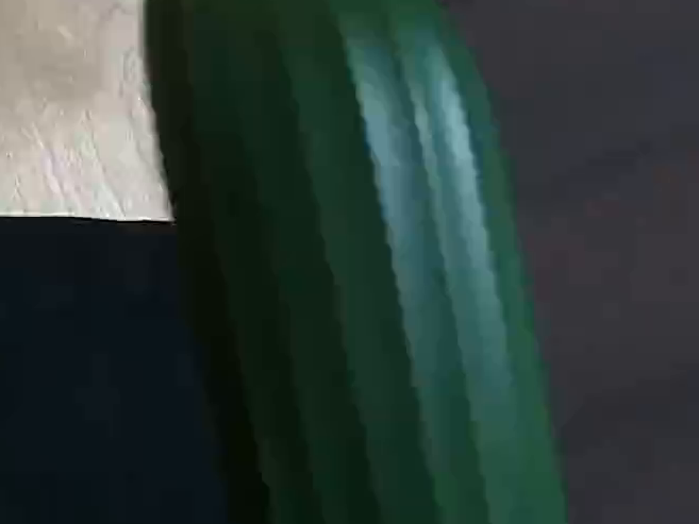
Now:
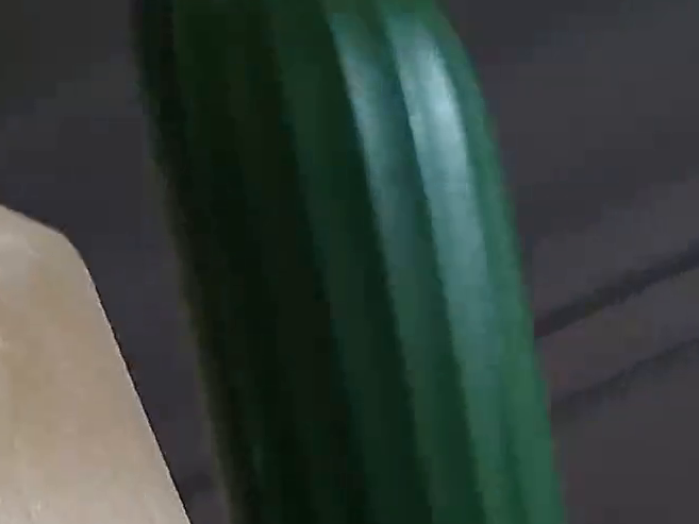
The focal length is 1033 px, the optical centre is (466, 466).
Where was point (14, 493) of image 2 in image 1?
out of view
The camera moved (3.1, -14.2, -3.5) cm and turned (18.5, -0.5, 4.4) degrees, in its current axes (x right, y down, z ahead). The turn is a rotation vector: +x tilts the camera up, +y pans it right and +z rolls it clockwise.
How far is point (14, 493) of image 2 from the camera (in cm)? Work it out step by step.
Same point in image 1: out of view, so can't triangulate
Depth ≈ 35.8 cm
